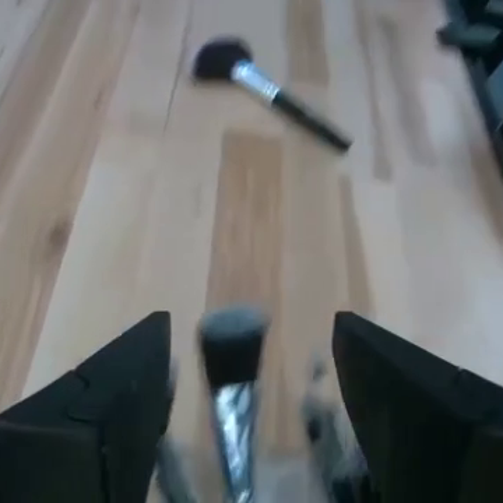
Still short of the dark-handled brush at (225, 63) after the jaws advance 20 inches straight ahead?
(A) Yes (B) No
B
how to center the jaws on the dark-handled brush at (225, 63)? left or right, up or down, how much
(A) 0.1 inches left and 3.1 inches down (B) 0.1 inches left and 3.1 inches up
B
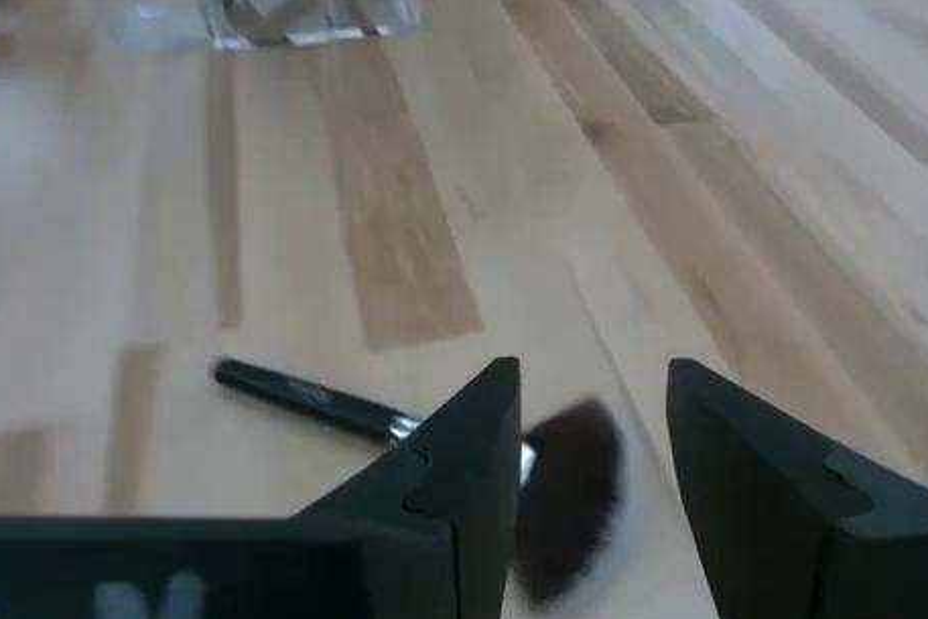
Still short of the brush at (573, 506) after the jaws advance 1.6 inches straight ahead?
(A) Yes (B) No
A
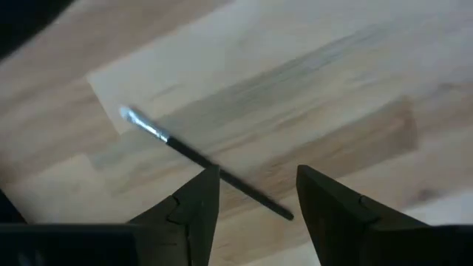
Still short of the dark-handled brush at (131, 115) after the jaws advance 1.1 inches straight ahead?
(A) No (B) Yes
B
